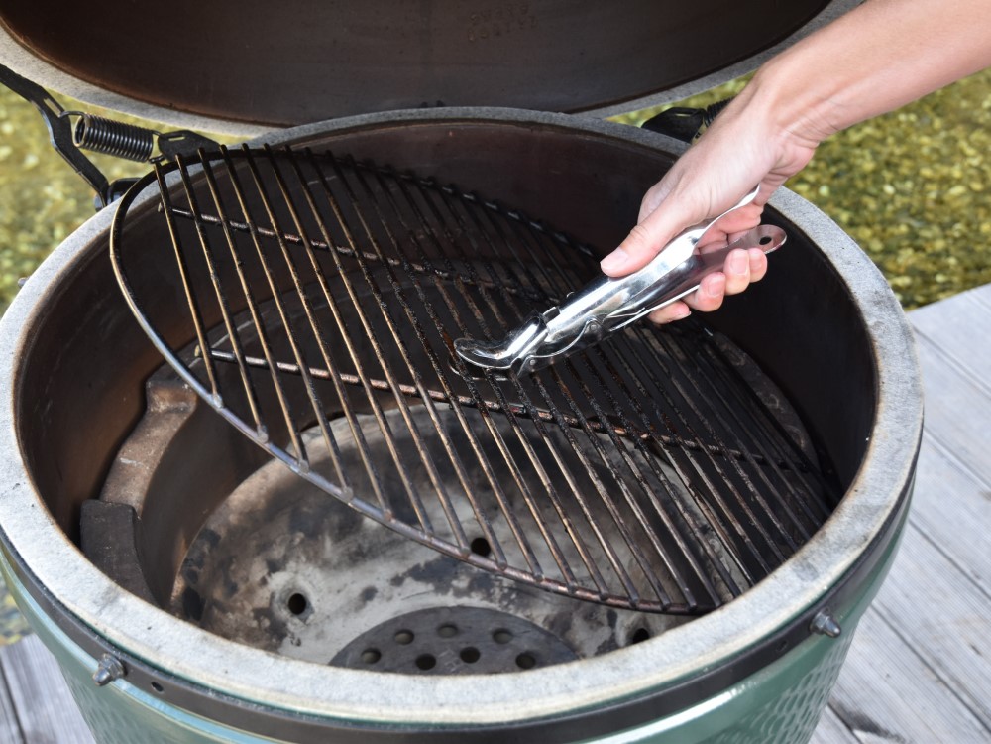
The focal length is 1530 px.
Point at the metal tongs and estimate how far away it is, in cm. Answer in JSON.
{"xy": [611, 302], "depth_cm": 79.3}
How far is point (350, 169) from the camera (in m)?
0.940
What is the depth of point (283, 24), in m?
0.954
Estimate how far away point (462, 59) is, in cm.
99.5
